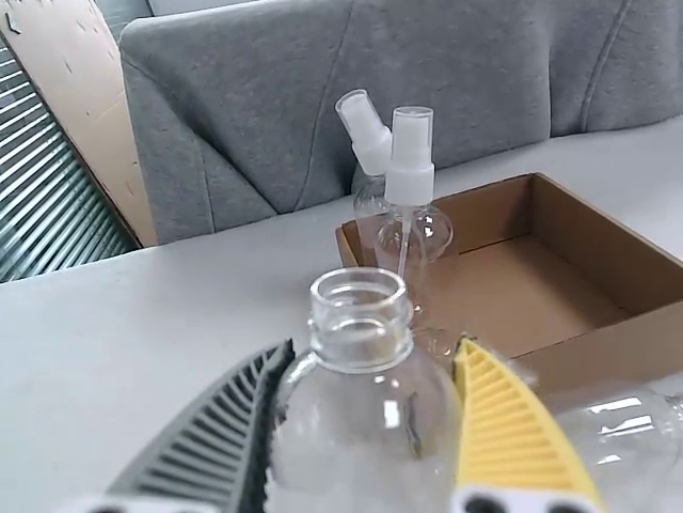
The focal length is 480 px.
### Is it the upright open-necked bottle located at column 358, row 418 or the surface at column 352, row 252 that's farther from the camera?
the surface at column 352, row 252

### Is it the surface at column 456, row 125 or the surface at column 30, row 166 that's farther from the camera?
the surface at column 30, row 166

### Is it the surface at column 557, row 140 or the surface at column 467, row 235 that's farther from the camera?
the surface at column 557, row 140

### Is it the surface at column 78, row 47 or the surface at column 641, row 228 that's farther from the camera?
the surface at column 78, row 47

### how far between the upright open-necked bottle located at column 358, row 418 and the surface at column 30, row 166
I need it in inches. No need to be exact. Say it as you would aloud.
thirty-eight inches

